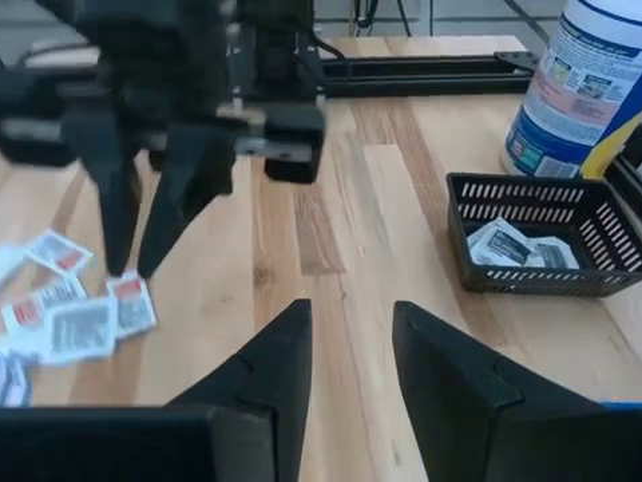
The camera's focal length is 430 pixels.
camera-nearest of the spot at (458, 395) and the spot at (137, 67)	spot at (458, 395)
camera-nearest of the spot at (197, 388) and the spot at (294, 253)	spot at (197, 388)
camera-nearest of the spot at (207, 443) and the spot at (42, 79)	spot at (207, 443)
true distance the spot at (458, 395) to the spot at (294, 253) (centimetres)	34.0
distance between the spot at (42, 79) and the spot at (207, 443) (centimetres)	25.3
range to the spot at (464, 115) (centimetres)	57.2
